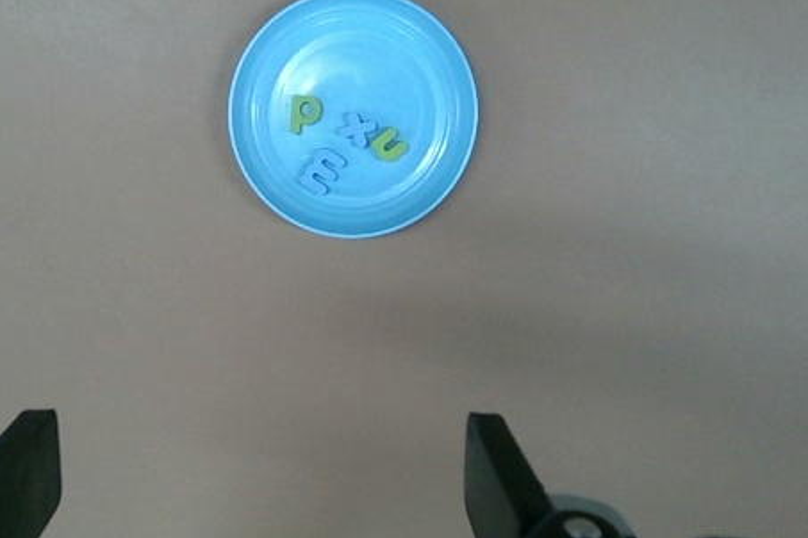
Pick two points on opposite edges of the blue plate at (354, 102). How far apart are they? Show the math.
Actual span ~ 19.8 cm
Edge pixels: (229, 114), (477, 114)
Span in the image = 477 - 229 = 248 px
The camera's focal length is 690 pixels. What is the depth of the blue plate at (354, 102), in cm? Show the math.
Distance = focal length * actual span / span in the image = 690 * 19.8 / 248 = 55.1 cm
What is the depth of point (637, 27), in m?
0.565
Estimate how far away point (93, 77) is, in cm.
58.1
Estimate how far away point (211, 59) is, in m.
0.576
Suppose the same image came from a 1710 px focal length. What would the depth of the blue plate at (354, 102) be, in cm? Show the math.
Distance = focal length * actual span / span in the image = 1710 * 19.8 / 248 = 136.5 cm
